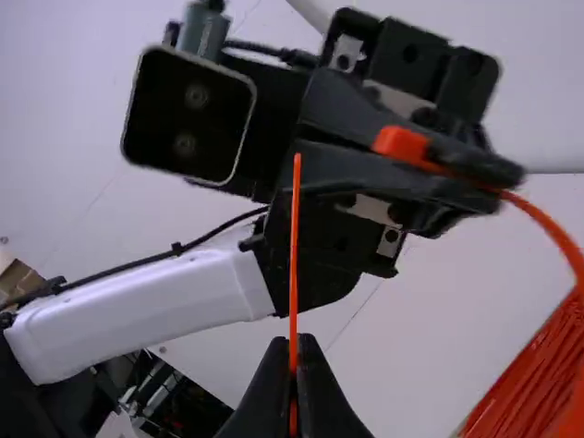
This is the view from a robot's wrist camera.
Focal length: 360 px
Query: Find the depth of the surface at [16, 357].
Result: Approx. 249 mm
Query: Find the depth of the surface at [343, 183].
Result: Approx. 100 mm
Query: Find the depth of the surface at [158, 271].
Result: Approx. 245 mm
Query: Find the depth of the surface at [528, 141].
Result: Approx. 635 mm
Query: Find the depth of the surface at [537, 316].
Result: Approx. 457 mm
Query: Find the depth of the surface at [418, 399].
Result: Approx. 520 mm
